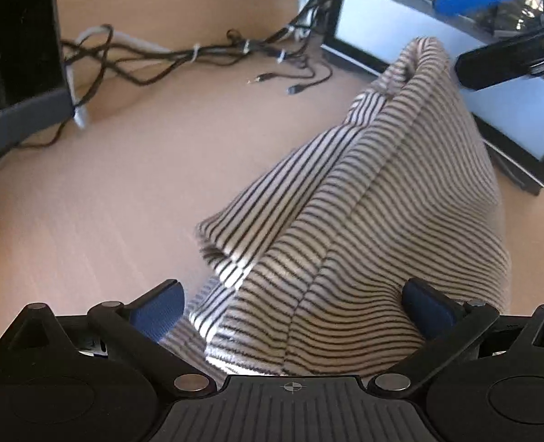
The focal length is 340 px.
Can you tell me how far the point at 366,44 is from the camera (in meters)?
0.395

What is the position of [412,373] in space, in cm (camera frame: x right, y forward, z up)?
(2.9, 6.3, -3.3)

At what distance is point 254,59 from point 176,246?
0.302 m

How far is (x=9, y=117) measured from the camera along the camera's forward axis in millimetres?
123

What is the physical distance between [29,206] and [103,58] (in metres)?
0.140

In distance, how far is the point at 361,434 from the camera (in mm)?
47

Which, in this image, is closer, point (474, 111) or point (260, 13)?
point (474, 111)

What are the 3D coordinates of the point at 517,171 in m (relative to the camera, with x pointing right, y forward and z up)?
(0.273, 0.304, 0.051)

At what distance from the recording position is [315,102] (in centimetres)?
36.1

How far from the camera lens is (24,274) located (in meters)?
0.180

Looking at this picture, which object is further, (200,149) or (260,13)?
(260,13)

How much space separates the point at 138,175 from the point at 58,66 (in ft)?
0.433

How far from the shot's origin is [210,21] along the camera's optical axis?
370 millimetres

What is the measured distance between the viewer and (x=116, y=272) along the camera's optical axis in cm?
19.6

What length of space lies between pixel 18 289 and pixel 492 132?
457mm

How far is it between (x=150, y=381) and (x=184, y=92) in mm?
332

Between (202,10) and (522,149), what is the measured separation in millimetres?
410

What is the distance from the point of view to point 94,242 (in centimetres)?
20.7

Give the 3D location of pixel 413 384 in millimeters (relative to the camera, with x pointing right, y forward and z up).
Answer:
(28, 59, -34)

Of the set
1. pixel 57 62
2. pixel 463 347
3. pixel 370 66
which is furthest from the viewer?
pixel 370 66

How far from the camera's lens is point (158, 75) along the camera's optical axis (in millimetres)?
329

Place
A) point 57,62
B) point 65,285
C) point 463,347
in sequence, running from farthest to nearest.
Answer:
1. point 65,285
2. point 57,62
3. point 463,347
